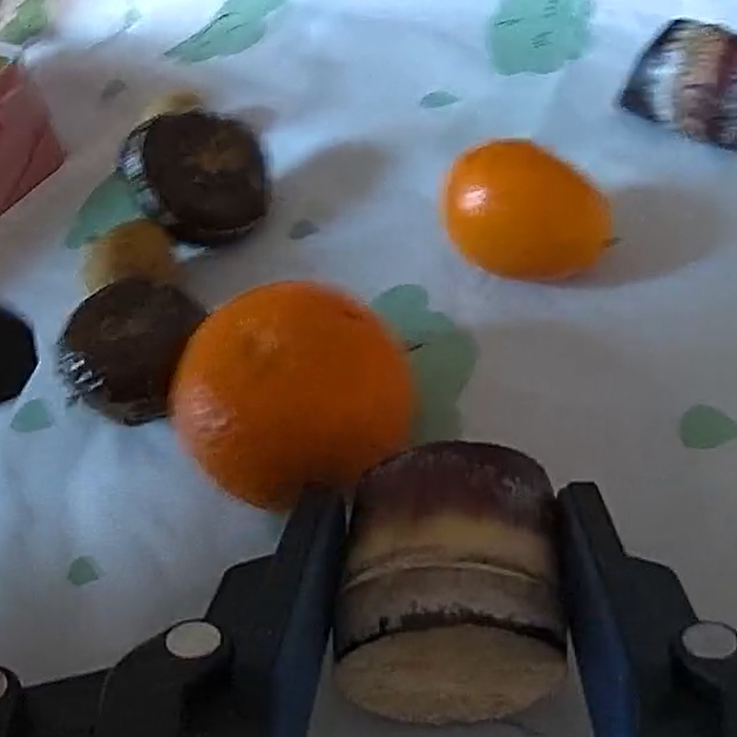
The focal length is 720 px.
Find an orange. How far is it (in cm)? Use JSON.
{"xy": [295, 391], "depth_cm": 12.2}
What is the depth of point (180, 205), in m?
0.188
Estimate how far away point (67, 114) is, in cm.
28.1
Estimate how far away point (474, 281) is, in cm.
18.3
